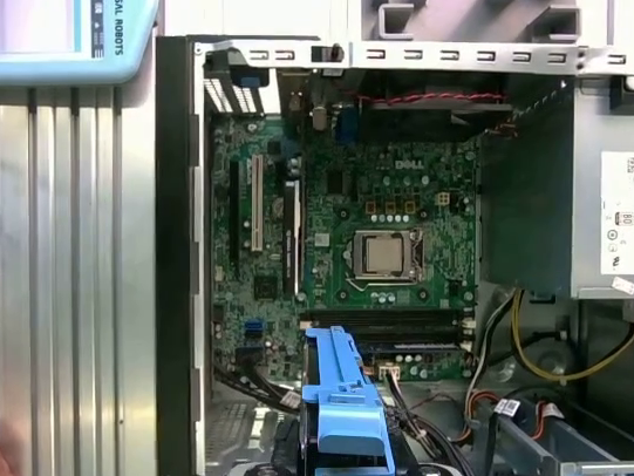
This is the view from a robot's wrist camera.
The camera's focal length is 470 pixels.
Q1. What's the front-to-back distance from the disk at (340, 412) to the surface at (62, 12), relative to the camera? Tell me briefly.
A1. Looks like 27.8 cm.

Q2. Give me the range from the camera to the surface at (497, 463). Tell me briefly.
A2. 37.5 cm, roughly.

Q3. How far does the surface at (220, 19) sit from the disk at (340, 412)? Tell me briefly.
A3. About 41.6 cm.

